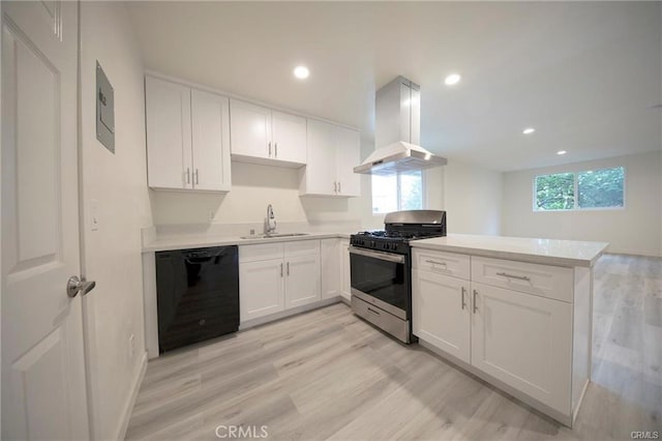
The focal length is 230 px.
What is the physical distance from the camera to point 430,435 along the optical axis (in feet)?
3.84

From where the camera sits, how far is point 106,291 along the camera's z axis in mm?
1069

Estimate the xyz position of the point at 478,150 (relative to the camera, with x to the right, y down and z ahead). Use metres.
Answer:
(3.18, -1.51, 4.88)

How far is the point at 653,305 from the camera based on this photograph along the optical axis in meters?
2.58

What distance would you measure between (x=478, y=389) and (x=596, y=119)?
4297mm

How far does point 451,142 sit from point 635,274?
12.3 feet

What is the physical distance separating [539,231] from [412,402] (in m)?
7.97

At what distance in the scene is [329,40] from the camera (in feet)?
5.68

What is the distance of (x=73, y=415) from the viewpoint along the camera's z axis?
773 mm

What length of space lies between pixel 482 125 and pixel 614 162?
500cm

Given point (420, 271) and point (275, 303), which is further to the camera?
point (275, 303)

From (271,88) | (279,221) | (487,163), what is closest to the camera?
(271,88)

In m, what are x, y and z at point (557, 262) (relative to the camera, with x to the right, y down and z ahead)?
(1.16, 0.22, 1.16)

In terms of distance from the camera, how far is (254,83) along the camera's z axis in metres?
2.24

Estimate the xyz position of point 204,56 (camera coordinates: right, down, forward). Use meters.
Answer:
(-1.04, -1.35, 1.87)

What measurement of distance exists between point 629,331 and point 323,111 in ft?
12.5

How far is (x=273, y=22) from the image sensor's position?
1.56 meters

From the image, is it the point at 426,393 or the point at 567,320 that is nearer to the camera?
the point at 567,320

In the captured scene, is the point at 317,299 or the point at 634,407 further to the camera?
the point at 317,299

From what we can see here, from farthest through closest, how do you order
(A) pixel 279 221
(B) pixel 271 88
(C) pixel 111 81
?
(A) pixel 279 221
(B) pixel 271 88
(C) pixel 111 81

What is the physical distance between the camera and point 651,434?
115cm

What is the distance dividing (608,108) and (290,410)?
4.86 meters

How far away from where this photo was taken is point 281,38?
1.70 meters
